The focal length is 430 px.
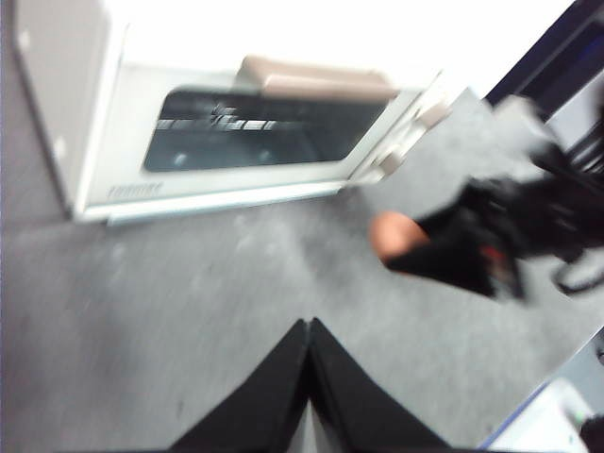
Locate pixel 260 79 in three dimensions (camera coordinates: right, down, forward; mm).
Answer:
(-30, -91, 264)

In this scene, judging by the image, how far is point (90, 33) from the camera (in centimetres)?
23.8

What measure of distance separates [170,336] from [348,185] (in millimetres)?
279

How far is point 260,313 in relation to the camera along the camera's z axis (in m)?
0.390

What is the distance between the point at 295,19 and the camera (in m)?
0.275

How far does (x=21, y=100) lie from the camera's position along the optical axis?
396 millimetres

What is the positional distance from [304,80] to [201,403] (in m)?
0.244

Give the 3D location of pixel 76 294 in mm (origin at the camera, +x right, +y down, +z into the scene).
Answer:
(-173, 51, 322)

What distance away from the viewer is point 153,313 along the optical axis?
0.342 meters

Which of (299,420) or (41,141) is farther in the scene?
(41,141)

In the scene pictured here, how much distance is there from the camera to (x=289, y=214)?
0.483 meters

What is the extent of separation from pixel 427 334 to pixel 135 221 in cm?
32.8

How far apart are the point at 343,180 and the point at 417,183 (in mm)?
200

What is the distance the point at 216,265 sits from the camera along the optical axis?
397 millimetres

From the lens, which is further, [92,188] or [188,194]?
[188,194]

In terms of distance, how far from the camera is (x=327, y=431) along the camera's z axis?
8.5 centimetres

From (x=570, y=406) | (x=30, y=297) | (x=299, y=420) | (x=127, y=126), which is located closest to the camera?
(x=299, y=420)

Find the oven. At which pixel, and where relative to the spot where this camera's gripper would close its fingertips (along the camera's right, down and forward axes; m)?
(105,142), offset (-0.132, -0.084, 0.153)

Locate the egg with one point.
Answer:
[395,235]
